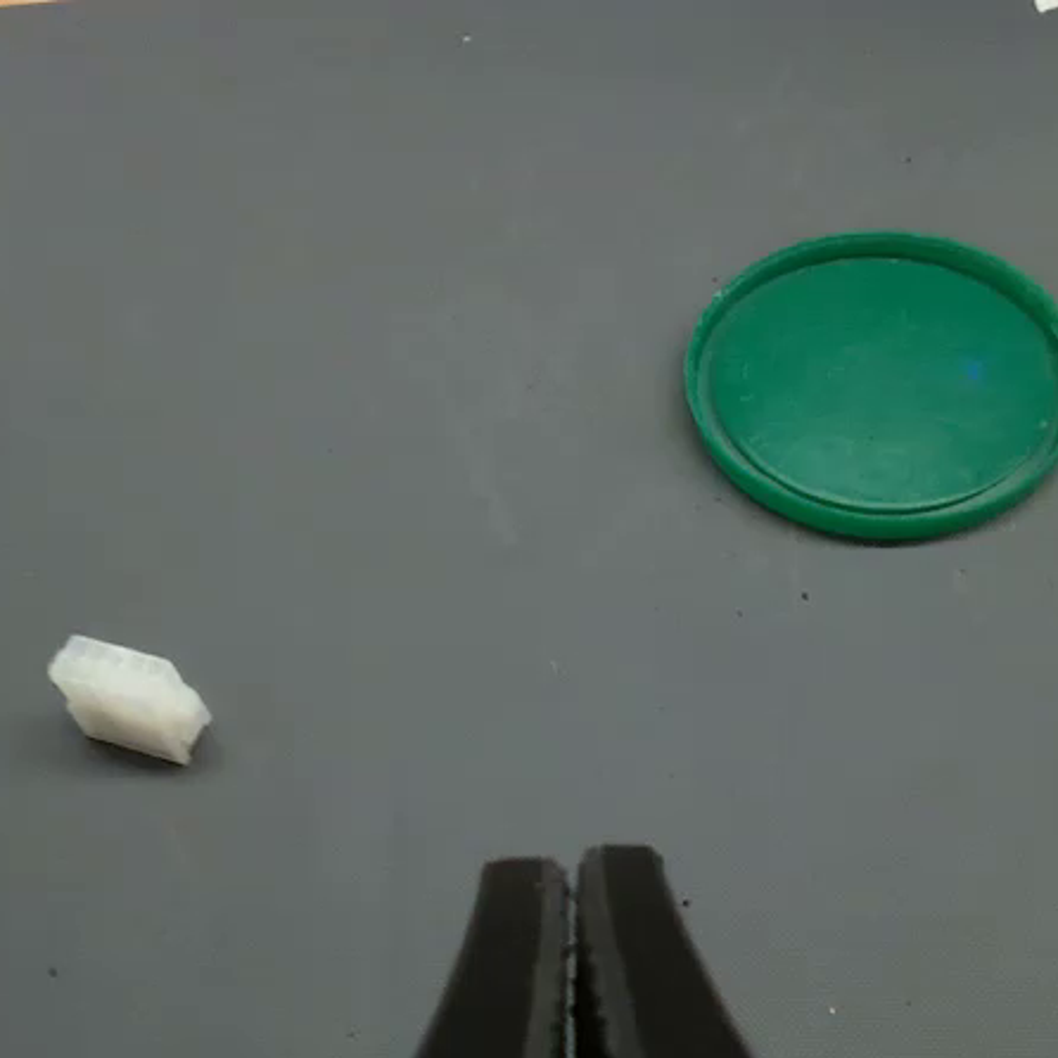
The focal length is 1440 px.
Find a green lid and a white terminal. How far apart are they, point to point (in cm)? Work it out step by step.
Green lid: at (886, 380), depth ≈ 32.9 cm
White terminal: at (129, 698), depth ≈ 28.4 cm
Offset across the image ≈ 17.5 cm
Depth offset = 32.9 - 28.4 = 4.5 cm
Total distance = sqrt(offset across the image^2 + depth offset^2) = sqrt(17.5^2 + 4.5^2) = 18.1 cm
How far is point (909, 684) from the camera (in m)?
0.287
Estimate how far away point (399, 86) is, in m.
0.422
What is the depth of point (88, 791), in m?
0.298
